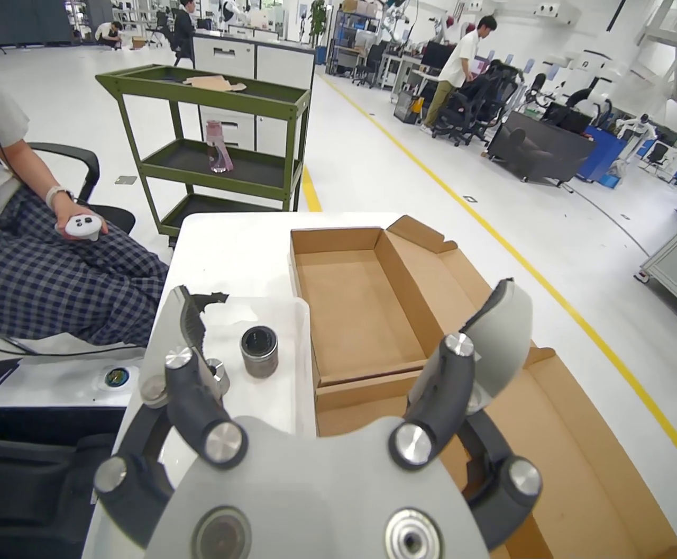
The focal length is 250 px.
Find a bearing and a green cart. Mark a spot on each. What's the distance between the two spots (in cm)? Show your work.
Bearing: at (258, 344), depth: about 36.4 cm
Green cart: at (219, 183), depth: about 102.1 cm
Gap in the image plane: about 58.2 cm
Depth gap = 102.1 - 36.4 = 65.7 cm
Total distance = sqrt(gap in the image plane^2 + depth gap^2) = sqrt(58.2^2 + 65.7^2) = 87.8 cm
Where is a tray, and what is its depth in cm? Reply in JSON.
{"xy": [285, 317], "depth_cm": 39.2}
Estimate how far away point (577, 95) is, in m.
2.400
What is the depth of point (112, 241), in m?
0.589
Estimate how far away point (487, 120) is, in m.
3.393
